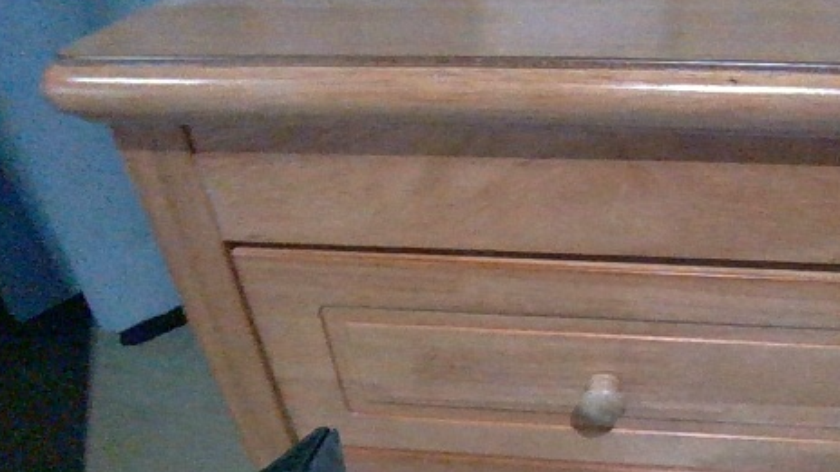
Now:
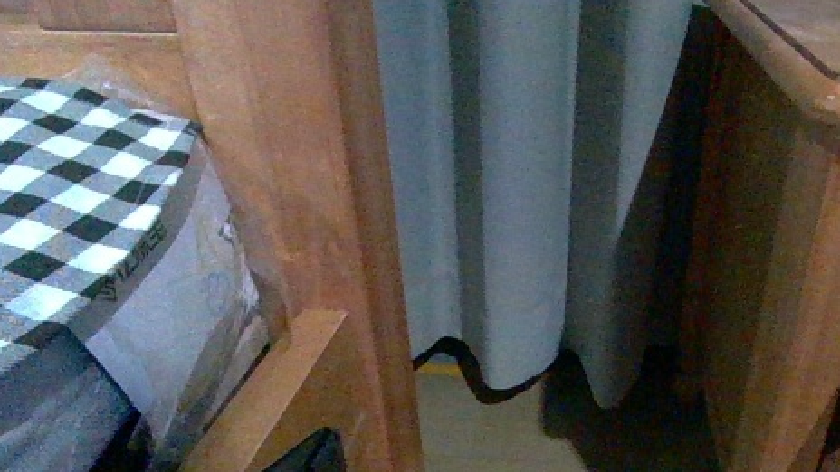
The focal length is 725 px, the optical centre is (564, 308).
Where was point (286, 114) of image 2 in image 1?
out of view
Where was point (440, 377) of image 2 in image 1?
hidden
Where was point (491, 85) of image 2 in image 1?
hidden
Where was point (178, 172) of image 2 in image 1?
out of view
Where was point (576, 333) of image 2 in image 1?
hidden
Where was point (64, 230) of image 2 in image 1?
out of view
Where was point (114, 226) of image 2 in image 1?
out of view
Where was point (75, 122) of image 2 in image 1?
out of view
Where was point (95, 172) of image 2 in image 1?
out of view
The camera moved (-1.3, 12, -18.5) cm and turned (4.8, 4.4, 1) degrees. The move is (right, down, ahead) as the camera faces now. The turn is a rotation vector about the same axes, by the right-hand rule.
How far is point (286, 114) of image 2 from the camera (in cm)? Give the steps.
In image 1: out of view, so can't triangulate
Depth by eye ~ 28.4 cm
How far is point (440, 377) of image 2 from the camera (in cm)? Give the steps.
In image 1: hidden, so can't triangulate
Depth by eye ~ 95.5 cm
